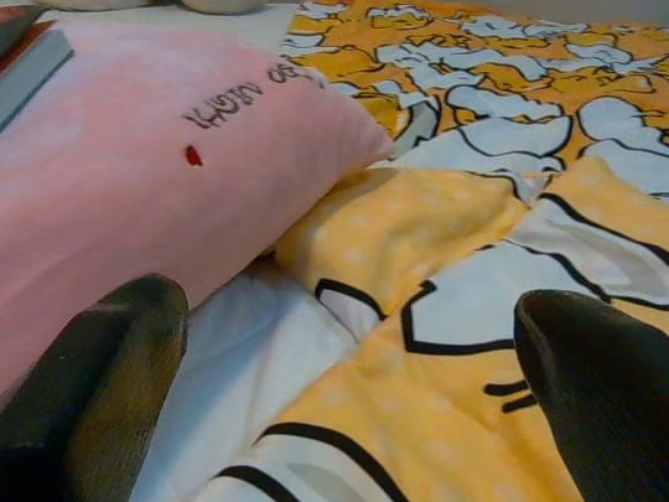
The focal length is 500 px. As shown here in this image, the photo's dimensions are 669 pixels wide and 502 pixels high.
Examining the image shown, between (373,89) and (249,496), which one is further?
(373,89)

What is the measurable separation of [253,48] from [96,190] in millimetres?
165

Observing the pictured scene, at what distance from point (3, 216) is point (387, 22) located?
0.907 m

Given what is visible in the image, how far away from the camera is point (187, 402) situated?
0.233 meters

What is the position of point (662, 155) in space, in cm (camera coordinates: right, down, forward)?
(31.1, -9.0, 49.1)

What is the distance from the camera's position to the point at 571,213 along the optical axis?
0.324 metres

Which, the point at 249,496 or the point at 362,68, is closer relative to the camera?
the point at 249,496

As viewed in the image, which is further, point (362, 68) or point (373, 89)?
point (362, 68)

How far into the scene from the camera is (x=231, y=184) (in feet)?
0.761

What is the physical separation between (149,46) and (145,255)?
13.7 cm

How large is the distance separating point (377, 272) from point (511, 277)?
0.073m

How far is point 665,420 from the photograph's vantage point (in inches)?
2.50

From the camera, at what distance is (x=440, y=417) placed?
0.216 m

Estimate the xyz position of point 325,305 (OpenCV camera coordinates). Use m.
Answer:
(-0.005, 0.031, 0.289)

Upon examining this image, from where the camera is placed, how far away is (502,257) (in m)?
0.296

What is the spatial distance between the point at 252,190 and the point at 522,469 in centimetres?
16.7

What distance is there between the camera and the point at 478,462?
19.9 centimetres

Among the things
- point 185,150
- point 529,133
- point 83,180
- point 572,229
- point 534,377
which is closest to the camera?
point 534,377

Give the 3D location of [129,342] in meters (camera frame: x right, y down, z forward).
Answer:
(-0.030, 0.013, 0.072)

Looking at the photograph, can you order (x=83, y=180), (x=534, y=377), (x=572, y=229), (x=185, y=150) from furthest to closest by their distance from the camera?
1. (x=572, y=229)
2. (x=185, y=150)
3. (x=83, y=180)
4. (x=534, y=377)

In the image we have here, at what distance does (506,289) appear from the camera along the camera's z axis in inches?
10.71

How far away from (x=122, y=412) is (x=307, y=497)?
0.451ft

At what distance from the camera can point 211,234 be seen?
22.2 centimetres
